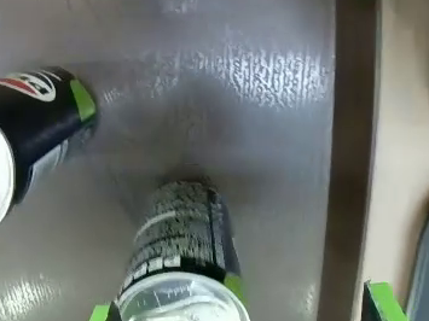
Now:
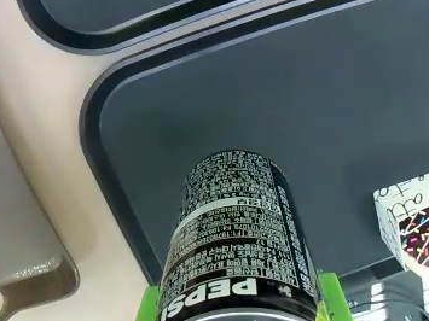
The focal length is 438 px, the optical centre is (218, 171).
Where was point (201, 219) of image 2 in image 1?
moved
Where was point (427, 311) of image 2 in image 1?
out of view
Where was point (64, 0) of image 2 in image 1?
out of view
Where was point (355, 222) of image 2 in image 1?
out of view
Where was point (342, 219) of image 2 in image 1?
out of view
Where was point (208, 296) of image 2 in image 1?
on the gripper
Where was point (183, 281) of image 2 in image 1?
on the gripper
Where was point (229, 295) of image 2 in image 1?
on the gripper
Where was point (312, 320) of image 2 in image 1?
on the gripper
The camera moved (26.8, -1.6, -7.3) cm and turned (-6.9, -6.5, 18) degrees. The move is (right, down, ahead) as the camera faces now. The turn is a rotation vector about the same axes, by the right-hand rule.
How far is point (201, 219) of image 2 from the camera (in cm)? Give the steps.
Match in image 1: it moved, so can't triangulate
Depth ≈ 14.8 cm
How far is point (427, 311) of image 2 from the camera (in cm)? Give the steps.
Match in image 1: out of view, so can't triangulate
Depth ≈ 61.5 cm
